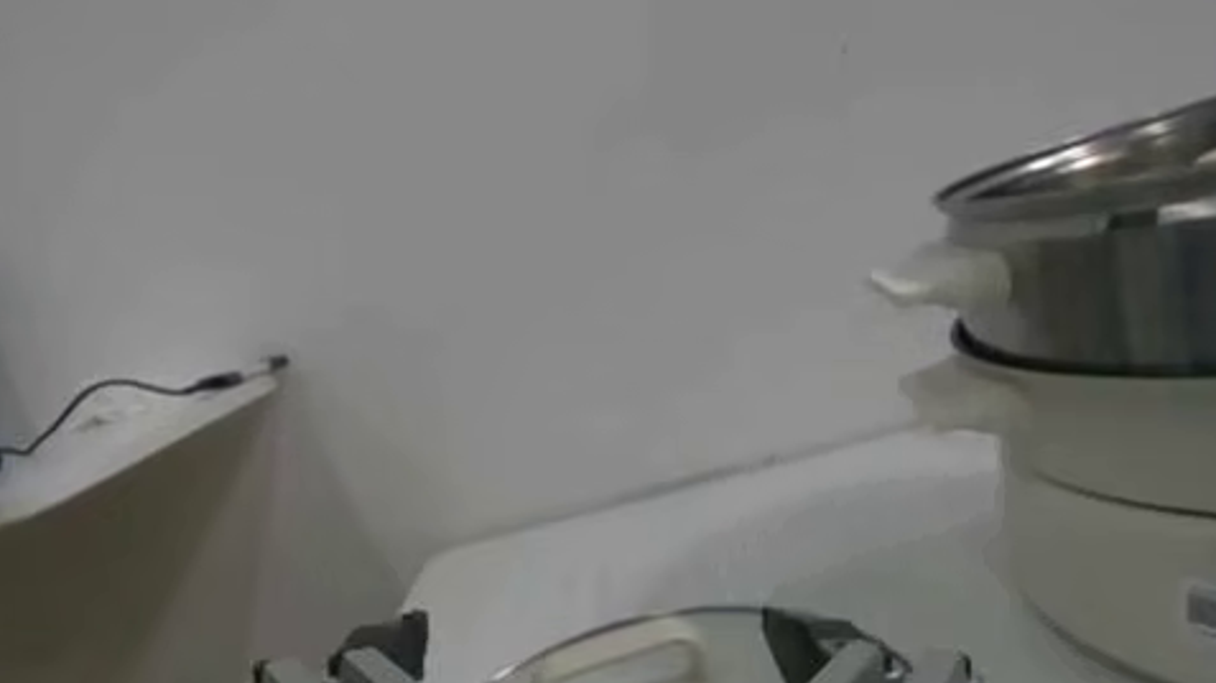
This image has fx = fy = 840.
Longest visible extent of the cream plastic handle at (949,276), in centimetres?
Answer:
5.9 cm
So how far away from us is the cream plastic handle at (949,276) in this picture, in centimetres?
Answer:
35.8 cm
